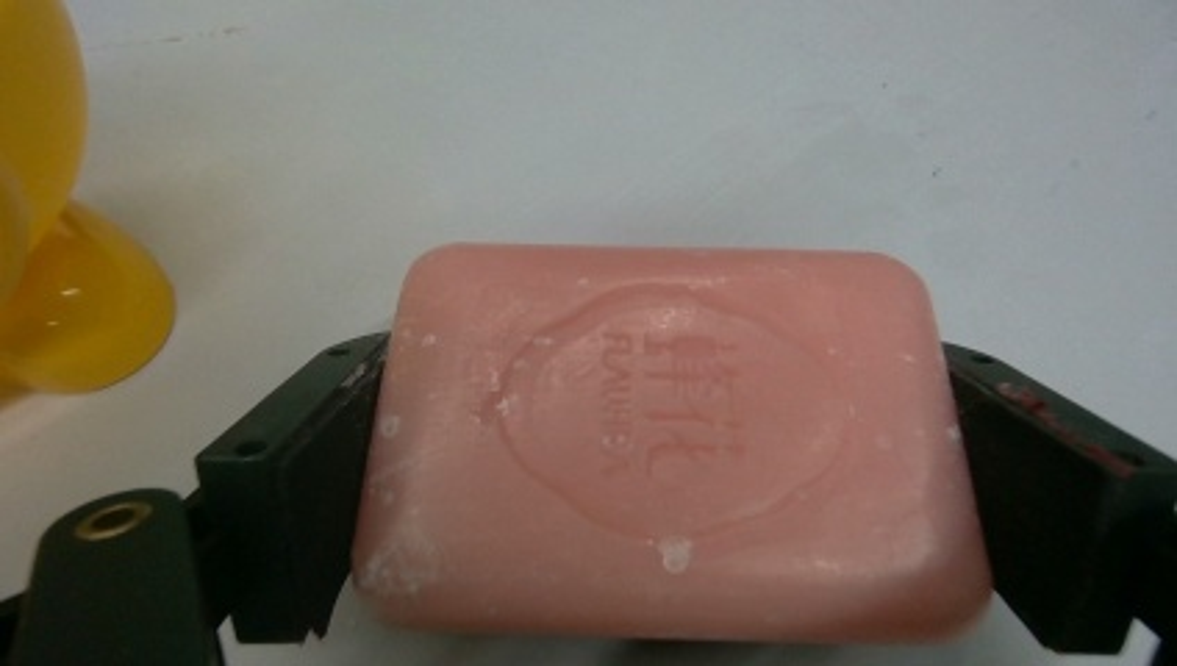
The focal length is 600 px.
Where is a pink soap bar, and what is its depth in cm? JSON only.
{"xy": [667, 459], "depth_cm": 6.9}
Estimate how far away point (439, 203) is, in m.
0.123
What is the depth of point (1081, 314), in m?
0.112
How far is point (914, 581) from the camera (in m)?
0.064
